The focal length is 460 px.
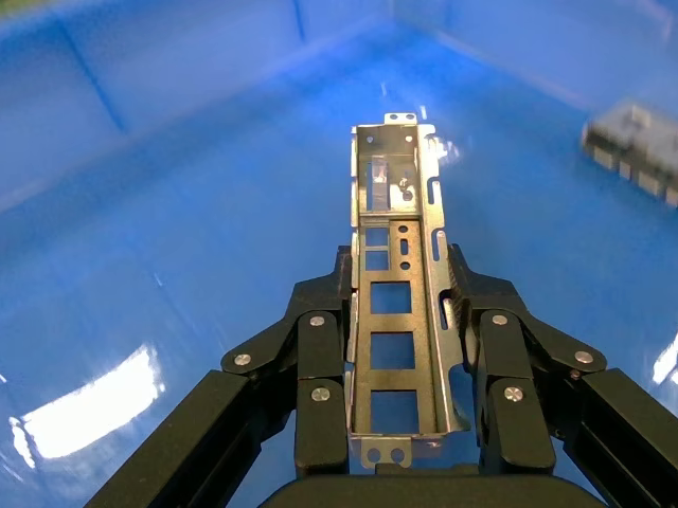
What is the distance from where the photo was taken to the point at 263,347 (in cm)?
11.5

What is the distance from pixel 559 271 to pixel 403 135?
3.46 inches

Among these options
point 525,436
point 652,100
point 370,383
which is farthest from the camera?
point 652,100

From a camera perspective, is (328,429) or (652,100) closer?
(328,429)

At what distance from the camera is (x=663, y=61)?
198 millimetres

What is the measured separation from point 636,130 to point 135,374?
0.809ft

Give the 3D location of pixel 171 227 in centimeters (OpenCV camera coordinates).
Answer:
(-8.0, -1.3, 22.6)

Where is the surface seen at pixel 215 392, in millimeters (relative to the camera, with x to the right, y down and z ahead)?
(-26, 30, 100)

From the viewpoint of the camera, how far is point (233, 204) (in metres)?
0.23

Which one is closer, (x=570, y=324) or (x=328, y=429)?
(x=328, y=429)

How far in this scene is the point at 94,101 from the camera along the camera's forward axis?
0.24 meters

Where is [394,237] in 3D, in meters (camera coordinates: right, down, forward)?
(0.021, -0.006, 0.175)

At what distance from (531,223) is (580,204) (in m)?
0.03

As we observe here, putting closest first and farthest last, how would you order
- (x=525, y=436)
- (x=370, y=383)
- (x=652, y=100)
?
(x=525, y=436)
(x=370, y=383)
(x=652, y=100)

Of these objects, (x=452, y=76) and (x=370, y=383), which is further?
(x=452, y=76)

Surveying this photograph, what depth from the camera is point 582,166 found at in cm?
22.2

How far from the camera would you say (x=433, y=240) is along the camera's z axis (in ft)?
0.54

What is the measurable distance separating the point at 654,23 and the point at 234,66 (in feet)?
0.70

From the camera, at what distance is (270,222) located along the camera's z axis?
22.2 centimetres

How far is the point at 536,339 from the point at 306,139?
0.18m

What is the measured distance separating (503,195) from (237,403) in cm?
16.6

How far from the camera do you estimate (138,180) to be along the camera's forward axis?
0.25 metres

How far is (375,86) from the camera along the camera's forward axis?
275 millimetres
